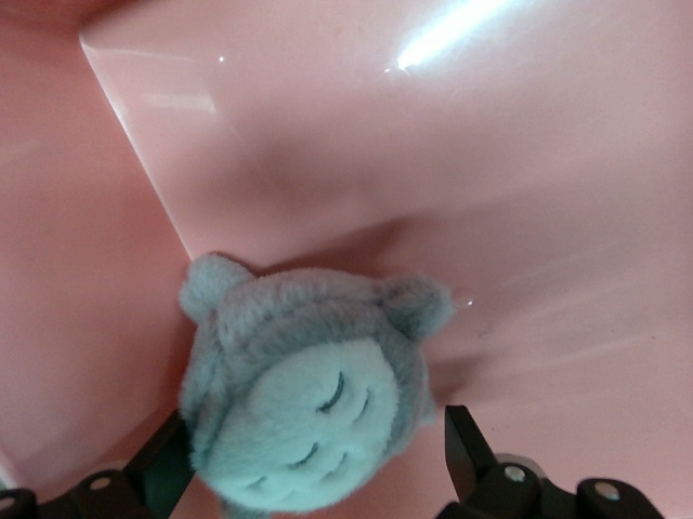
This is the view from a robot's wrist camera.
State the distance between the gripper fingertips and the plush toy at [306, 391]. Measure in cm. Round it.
5
